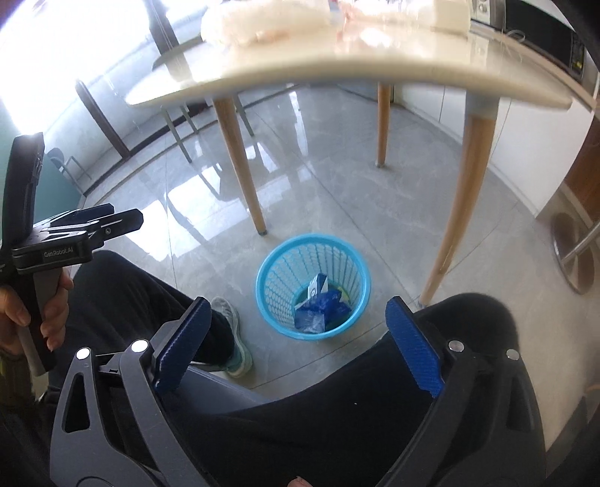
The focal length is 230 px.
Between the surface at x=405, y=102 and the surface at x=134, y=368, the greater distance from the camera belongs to the surface at x=405, y=102.
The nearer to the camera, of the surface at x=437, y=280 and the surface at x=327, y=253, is the surface at x=437, y=280.
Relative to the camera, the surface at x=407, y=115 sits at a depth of 1207 mm.
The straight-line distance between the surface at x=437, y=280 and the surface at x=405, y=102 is 1271 mm.
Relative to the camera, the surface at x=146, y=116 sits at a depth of 1857 mm.
